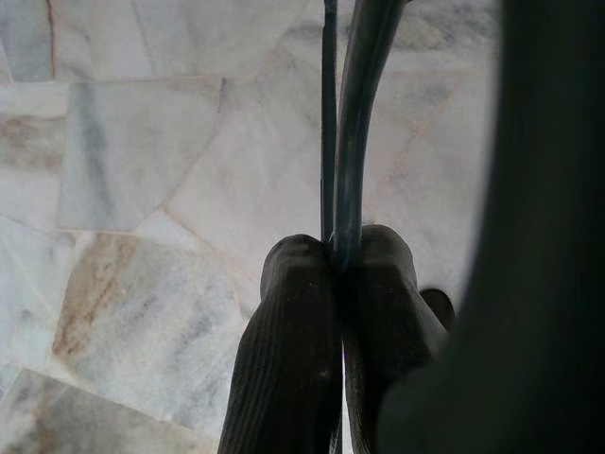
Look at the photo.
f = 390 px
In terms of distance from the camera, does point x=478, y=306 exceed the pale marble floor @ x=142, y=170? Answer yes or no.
no
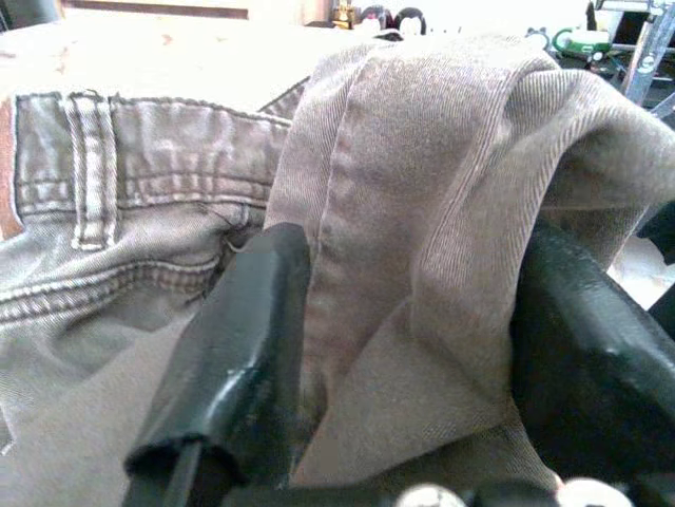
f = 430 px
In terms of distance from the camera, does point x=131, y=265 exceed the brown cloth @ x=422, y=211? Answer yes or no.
yes
